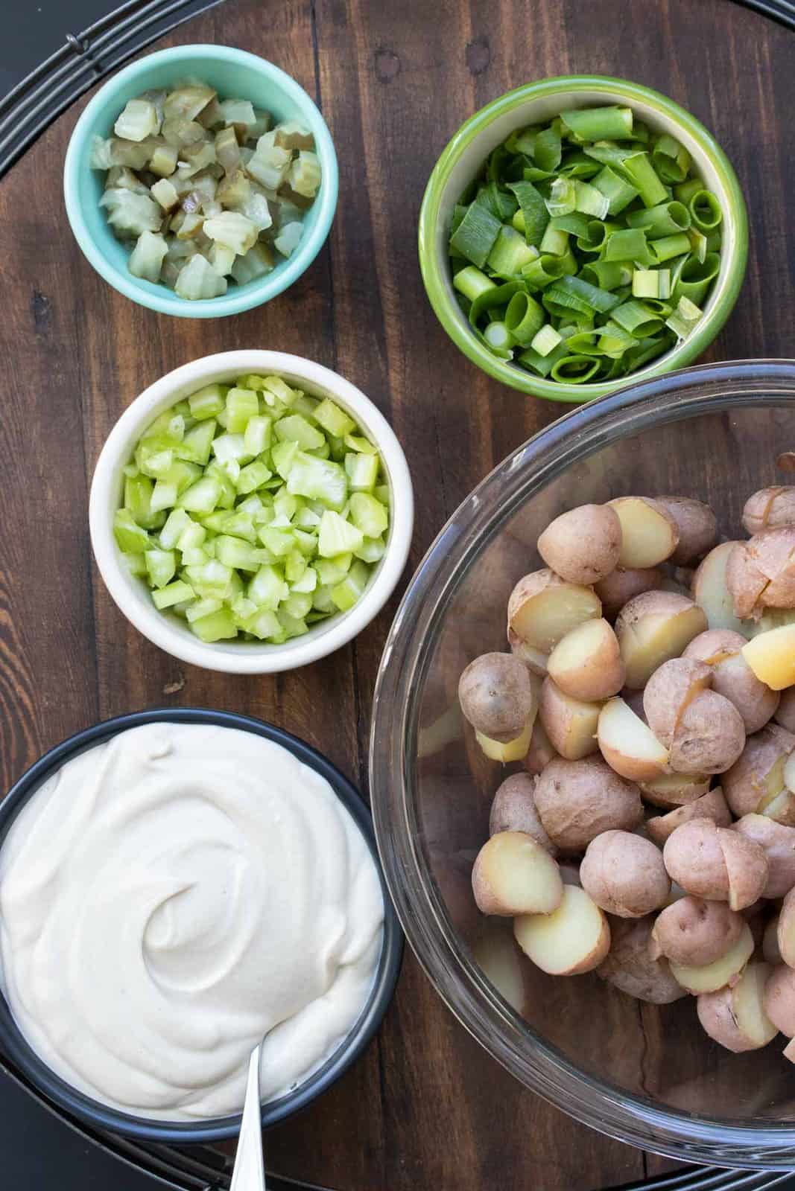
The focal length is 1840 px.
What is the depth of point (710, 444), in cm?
61.6
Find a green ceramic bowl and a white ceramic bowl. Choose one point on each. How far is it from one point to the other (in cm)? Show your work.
Green ceramic bowl: at (539, 113), depth: about 62.5 cm
White ceramic bowl: at (136, 586), depth: about 62.2 cm
Difference in the image plane: about 21.1 cm
Depth difference = 62.5 - 62.2 = 0.3 cm
Straight-line distance = sqrt(difference in the image plane^2 + depth difference^2) = sqrt(21.1^2 + 0.3^2) = 21.1 cm
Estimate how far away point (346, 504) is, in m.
0.631
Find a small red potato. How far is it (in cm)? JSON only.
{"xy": [584, 802], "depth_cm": 56.9}
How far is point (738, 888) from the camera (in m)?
0.537
